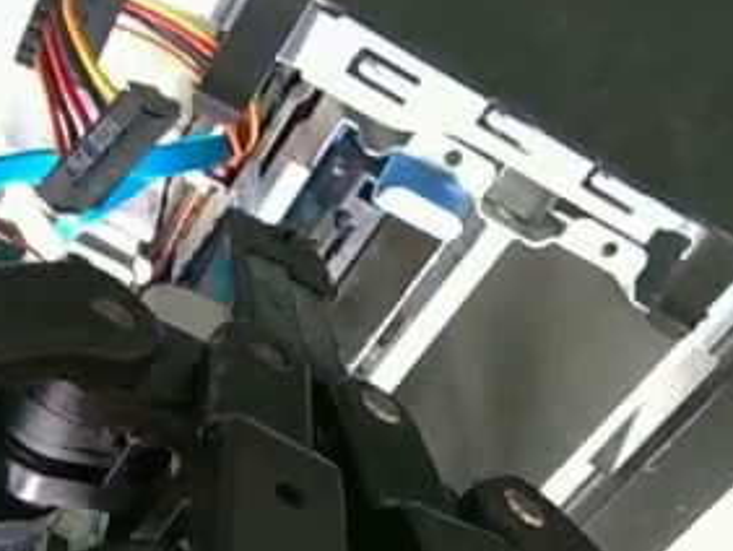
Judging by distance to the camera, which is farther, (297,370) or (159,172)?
(159,172)

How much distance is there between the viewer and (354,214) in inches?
7.99

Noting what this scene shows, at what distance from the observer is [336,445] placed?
4.83 inches

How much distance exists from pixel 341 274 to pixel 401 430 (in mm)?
82

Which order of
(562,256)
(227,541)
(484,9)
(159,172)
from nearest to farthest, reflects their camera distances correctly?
(227,541)
(484,9)
(159,172)
(562,256)

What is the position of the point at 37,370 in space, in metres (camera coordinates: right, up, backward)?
(-0.032, -0.009, -0.098)

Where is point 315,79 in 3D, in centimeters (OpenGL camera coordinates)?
(-0.9, 3.3, -17.5)

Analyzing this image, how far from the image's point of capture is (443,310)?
0.21 meters

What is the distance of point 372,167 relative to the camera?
200 millimetres

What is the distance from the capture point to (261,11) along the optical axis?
0.17 meters

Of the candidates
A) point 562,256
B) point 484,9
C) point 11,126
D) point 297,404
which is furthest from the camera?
point 11,126

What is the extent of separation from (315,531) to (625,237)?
13.0cm

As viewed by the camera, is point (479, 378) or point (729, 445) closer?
point (729, 445)

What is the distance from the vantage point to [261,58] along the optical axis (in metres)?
0.17

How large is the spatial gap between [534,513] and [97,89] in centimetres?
10.1

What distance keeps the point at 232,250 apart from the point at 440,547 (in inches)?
2.61

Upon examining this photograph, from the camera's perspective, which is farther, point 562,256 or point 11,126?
point 11,126

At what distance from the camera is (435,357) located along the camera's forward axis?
35.7 centimetres

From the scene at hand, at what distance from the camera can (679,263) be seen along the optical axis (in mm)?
198

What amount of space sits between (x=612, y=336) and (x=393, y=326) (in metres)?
0.06

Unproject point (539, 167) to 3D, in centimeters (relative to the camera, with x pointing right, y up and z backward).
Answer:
(2.9, 1.8, -18.5)

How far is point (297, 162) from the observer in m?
0.21
